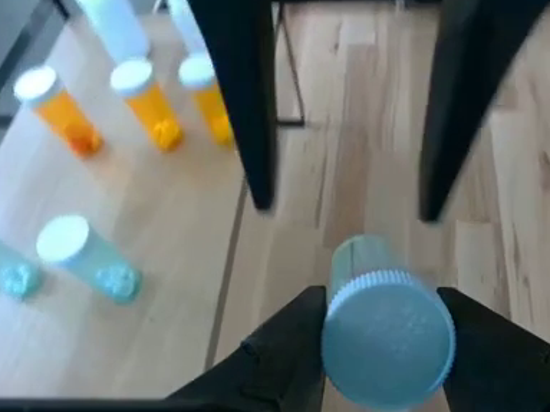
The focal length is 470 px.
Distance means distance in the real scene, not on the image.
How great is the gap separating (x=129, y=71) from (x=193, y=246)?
115 millimetres

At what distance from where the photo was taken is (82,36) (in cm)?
44.4

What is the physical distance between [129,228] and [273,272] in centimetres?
16.1

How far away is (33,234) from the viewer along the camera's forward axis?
0.33m

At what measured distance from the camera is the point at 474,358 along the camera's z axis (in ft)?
0.25

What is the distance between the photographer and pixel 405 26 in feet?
1.93

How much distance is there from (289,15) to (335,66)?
124 mm

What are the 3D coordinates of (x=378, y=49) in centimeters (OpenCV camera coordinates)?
(12.9, -19.5, 57.5)

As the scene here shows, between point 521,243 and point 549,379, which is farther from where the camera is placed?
point 521,243

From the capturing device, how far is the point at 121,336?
0.28m

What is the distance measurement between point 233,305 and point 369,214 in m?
0.16

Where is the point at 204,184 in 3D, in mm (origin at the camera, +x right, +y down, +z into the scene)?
(-46, -14, 326)

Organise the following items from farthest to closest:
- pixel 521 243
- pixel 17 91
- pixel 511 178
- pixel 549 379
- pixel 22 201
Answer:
pixel 511 178 → pixel 521 243 → pixel 22 201 → pixel 17 91 → pixel 549 379

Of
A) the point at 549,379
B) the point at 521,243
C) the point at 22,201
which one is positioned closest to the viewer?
the point at 549,379

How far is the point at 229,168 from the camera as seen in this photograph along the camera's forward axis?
0.33m

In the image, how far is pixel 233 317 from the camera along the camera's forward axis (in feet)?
1.40

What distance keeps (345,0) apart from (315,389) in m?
0.65

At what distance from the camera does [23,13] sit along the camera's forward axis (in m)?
2.36

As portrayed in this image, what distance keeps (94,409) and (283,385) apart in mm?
30

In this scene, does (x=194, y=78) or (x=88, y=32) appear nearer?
(x=194, y=78)

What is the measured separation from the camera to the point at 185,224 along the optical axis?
1.021 ft

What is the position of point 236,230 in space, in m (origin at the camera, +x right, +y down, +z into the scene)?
(-0.024, 0.016, 0.308)

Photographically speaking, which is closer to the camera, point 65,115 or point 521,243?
point 65,115
